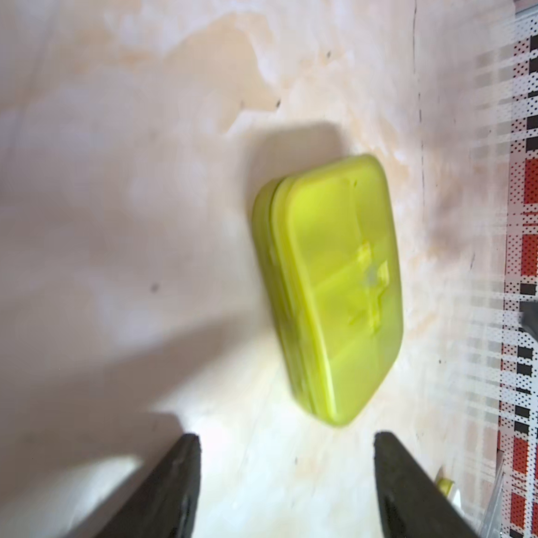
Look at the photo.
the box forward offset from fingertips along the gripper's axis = 1.5 inches.
